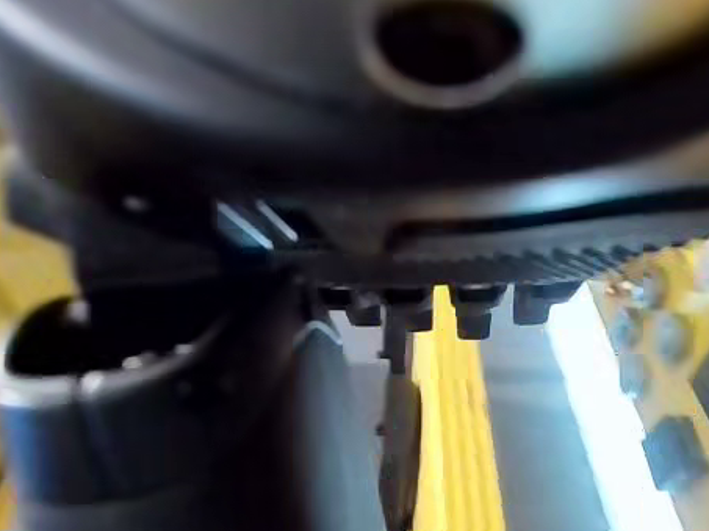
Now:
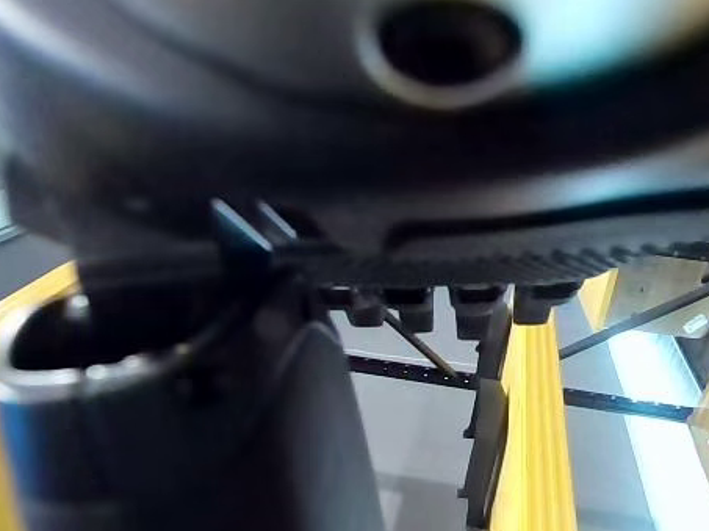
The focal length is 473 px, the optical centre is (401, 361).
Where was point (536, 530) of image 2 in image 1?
[442, 350]
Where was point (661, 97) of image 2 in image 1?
on the gripper
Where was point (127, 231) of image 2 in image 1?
on the gripper
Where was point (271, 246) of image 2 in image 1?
on the gripper
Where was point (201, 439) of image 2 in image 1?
on the gripper
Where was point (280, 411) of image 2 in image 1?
on the gripper
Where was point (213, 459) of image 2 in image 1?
on the gripper
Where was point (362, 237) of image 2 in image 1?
on the gripper
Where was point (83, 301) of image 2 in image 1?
on the gripper
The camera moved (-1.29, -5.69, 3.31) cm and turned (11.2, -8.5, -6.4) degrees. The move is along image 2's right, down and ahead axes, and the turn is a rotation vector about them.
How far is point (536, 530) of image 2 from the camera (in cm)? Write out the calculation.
Same point in image 1: (442, 350)
Lens distortion: small
With the camera's turn undone = (442, 350) rotated by (-11.2, 8.5, 6.4) degrees = (511, 453)
Disparity in y = 453 - 530 = -77 px
Pixels from centre = 453 - 361 = 92 px
Depth = (focal length × move down - pixels from centre × move ahead) / disparity = (473 × (-5.69) - 92 × 3.31) / (-77) = (-2691.37 - 304.52) / (-77) = -2995.89 / (-77) = 38.9 cm
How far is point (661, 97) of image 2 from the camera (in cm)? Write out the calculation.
Same point in image 1: it moves with the camera, so can't triangulate
Depth ≈ 4.6 cm
